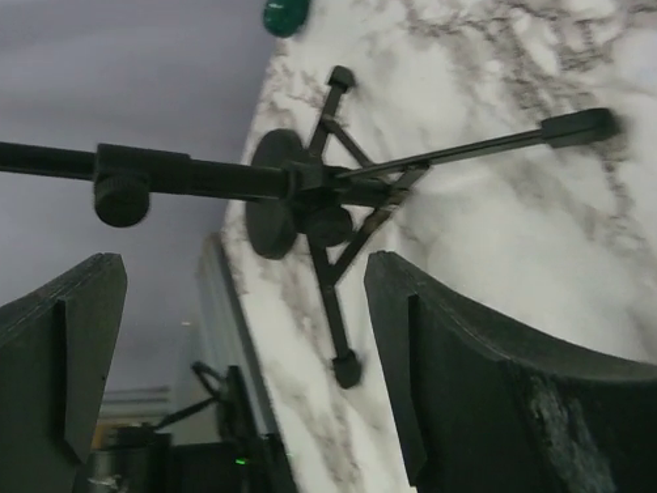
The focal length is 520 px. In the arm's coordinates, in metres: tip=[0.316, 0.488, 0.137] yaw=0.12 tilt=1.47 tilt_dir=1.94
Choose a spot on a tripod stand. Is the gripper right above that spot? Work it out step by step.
Tripod stand: at (296, 195)
Going straight down, the gripper lands at: (543, 294)
Offset right in the picture ≈ -0.060 m
Offset up in the picture ≈ 0.055 m
Picture right, in the arm's axes = (cos(yaw), sin(yaw)) = (cos(0.12), sin(0.12)) = (0.993, 0.120)
Picture up, in the arm's axes = (-sin(yaw), cos(yaw)) = (-0.120, 0.993)
Move = offset right * picture right + offset up * picture up = -0.060 * (0.993, 0.120) + 0.055 * (-0.120, 0.993) = (-0.066, 0.047) m
Goal = tip + move = (0.316, 0.488) + (-0.066, 0.047) = (0.250, 0.535) m
Length of the move = sqrt((-0.066)^2 + 0.047^2) = 0.081 m
Lined up (within 0.02 m)? 0.081 >= 0.02, so no
